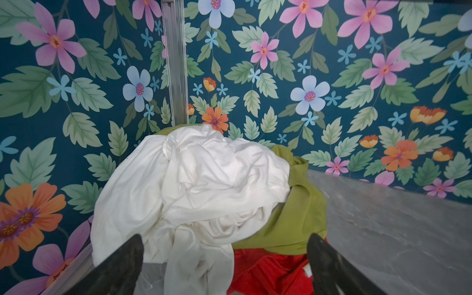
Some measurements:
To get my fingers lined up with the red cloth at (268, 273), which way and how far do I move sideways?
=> Right by 5.5 centimeters
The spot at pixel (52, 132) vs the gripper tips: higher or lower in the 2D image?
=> Higher
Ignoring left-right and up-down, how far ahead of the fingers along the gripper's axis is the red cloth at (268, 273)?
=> 6.0 centimeters
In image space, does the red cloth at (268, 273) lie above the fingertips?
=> No
